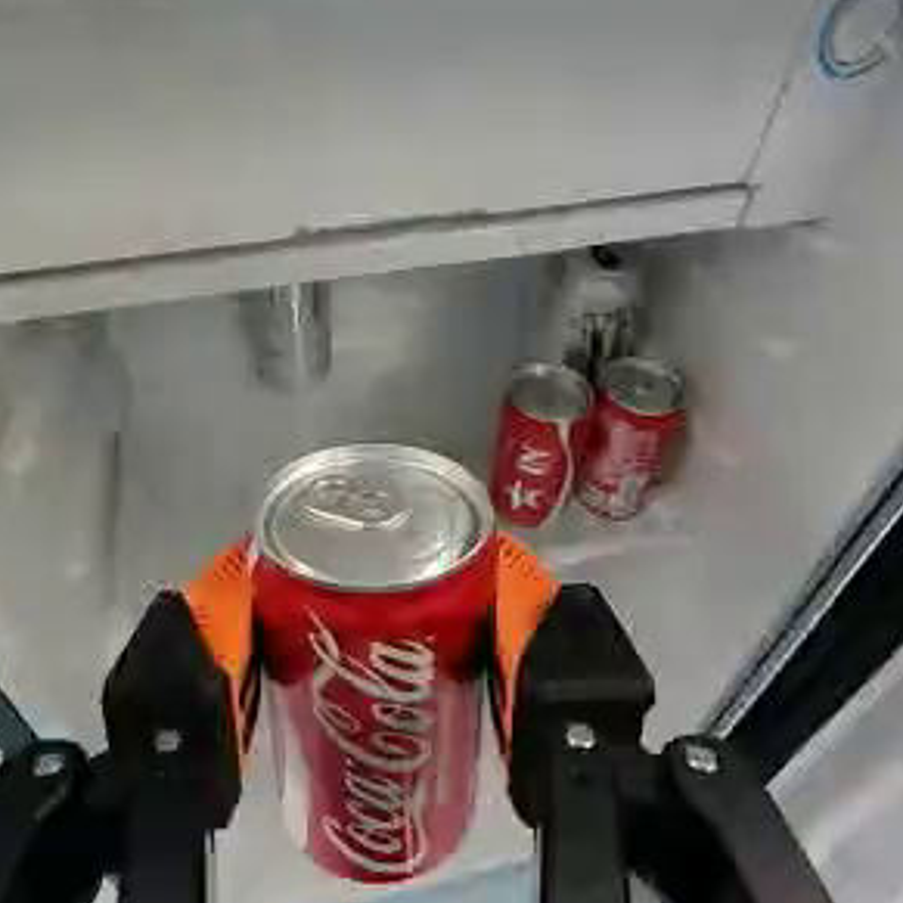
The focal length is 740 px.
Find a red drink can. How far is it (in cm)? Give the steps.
Position in the image: (637, 408)
Edges: (615, 521), (652, 360)
Apparent size = √((652 − 615)² + (521 − 360)²) = 165 px
Actual size ≈ 11.2 cm
Depth = focal length × actual size ÷ apparent size = 740 × 11.2 ÷ 165 = 50.2 cm
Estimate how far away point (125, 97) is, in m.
0.241
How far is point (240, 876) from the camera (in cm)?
67.5
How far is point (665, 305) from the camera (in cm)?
49.4
